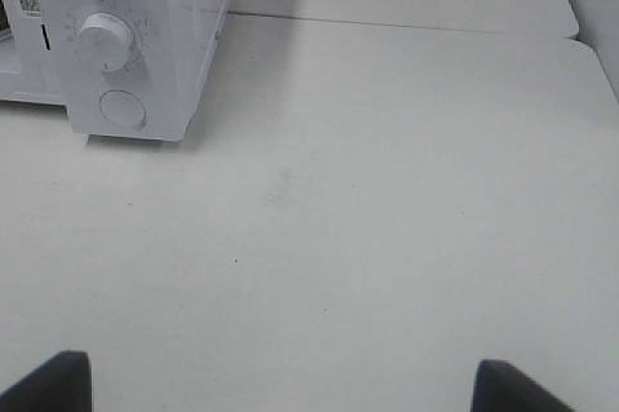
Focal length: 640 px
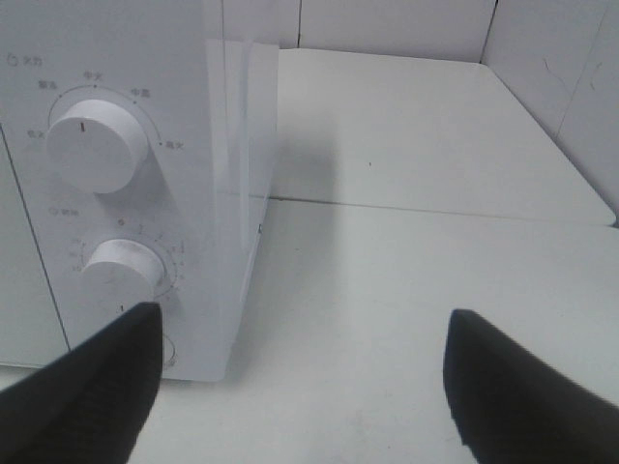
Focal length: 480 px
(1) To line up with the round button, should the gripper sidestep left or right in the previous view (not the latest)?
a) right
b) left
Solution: b) left
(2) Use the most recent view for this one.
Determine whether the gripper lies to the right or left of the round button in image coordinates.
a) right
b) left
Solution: a) right
